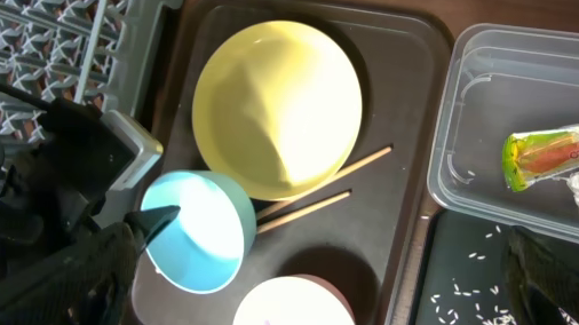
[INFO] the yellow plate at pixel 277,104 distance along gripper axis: 30 centimeters
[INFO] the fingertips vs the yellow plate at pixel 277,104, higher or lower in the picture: lower
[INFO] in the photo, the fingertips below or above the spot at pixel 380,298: above
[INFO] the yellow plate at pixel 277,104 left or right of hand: left
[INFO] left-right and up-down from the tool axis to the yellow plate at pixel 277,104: 4 centimeters left; 8 centimeters down
